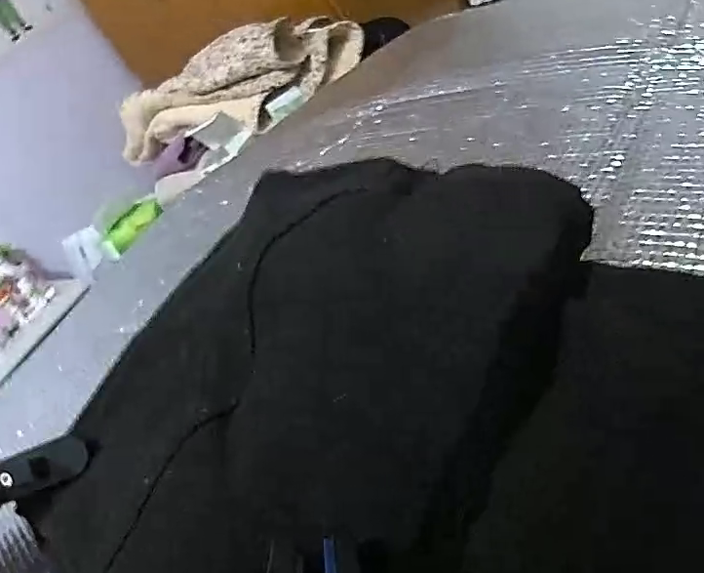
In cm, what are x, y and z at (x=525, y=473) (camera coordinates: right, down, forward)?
(4.0, 4.1, 12.8)

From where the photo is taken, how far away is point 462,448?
0.434 feet

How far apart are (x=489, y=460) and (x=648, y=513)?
0.040 meters

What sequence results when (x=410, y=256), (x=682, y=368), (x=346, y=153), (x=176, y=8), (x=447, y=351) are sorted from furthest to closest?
(x=176, y=8)
(x=346, y=153)
(x=410, y=256)
(x=447, y=351)
(x=682, y=368)

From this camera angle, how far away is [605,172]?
0.746ft

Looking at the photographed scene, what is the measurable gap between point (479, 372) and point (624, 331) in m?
0.041

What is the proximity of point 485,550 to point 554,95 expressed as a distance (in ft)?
0.894

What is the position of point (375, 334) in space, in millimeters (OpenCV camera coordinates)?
(6, 13, 164)

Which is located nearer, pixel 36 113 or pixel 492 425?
pixel 492 425

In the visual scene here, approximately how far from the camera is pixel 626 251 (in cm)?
18.4

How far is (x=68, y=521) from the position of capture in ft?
0.662

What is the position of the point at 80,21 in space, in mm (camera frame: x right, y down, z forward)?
(-798, -844, 1587)

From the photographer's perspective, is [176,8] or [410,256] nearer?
[410,256]

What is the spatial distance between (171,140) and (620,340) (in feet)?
3.869

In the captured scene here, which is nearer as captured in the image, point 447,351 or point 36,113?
point 447,351

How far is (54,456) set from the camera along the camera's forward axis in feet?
0.760

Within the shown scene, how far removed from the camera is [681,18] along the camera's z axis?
0.336 meters

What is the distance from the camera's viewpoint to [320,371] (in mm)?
165

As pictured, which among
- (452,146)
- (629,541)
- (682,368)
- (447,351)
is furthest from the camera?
(452,146)

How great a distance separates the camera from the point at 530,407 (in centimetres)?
14.0

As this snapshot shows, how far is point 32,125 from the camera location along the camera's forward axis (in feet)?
4.944

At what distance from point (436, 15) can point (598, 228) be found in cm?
135.5

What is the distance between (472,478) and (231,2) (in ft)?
4.526
